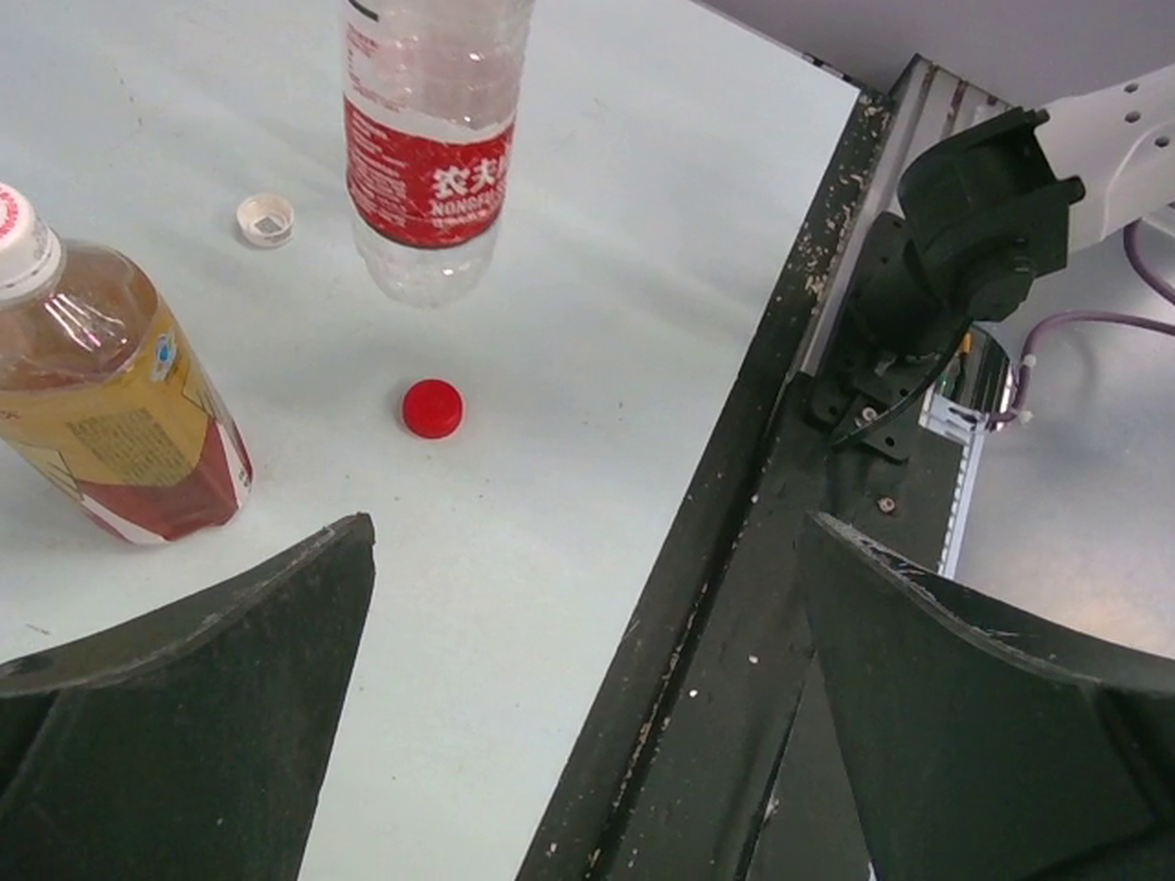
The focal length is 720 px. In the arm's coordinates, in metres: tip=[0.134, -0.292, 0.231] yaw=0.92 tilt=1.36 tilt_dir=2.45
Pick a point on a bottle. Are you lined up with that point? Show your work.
Bottle: pixel (434, 65)
Where the gripper would land if lowered vertically: (494, 689)
Offset right in the picture ≈ -0.046 m
Offset up in the picture ≈ 0.153 m
Picture right, in the arm's axes = (cos(yaw), sin(yaw)) = (cos(0.92), sin(0.92)) = (0.606, 0.796)
Picture up, in the arm's axes = (-sin(yaw), cos(yaw)) = (-0.796, 0.606)
Move = offset right × picture right + offset up × picture up = -0.046 × (0.606, 0.796) + 0.153 × (-0.796, 0.606) = (-0.150, 0.056) m
Goal = tip + move = (0.134, -0.292) + (-0.150, 0.056) = (-0.016, -0.236) m
Length of the move = √((-0.150)² + 0.056²) = 0.160 m
Lined up (within 0.02 m)? 0.160 ≥ 0.02, so no
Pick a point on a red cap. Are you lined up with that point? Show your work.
Red cap: pixel (430, 408)
Where the gripper would land if lowered vertically: (494, 689)
Offset right in the picture ≈ -0.044 m
Offset up in the picture ≈ 0.142 m
Picture right, in the arm's axes = (cos(yaw), sin(yaw)) = (cos(0.92), sin(0.92)) = (0.606, 0.796)
Picture up, in the arm's axes = (-sin(yaw), cos(yaw)) = (-0.796, 0.606)
Move = offset right × picture right + offset up × picture up = -0.044 × (0.606, 0.796) + 0.142 × (-0.796, 0.606) = (-0.140, 0.051) m
Goal = tip + move = (0.134, -0.292) + (-0.140, 0.051) = (-0.006, -0.241) m
Length of the move = √((-0.140)² + 0.051²) = 0.149 m
Lined up (within 0.02 m)? 0.149 ≥ 0.02, so no
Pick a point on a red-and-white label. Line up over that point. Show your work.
Red-and-white label: pixel (423, 191)
Where the gripper would land if lowered vertically: (494, 689)
Offset right in the picture ≈ -0.048 m
Offset up in the picture ≈ 0.142 m
Picture right, in the arm's axes = (cos(yaw), sin(yaw)) = (cos(0.92), sin(0.92)) = (0.606, 0.796)
Picture up, in the arm's axes = (-sin(yaw), cos(yaw)) = (-0.796, 0.606)
Move = offset right × picture right + offset up × picture up = -0.048 × (0.606, 0.796) + 0.142 × (-0.796, 0.606) = (-0.142, 0.048) m
Goal = tip + move = (0.134, -0.292) + (-0.142, 0.048) = (-0.008, -0.244) m
Length of the move = √((-0.142)² + 0.048²) = 0.150 m
Lined up already (within 0.02 m)? 0.150 ≥ 0.02, so no
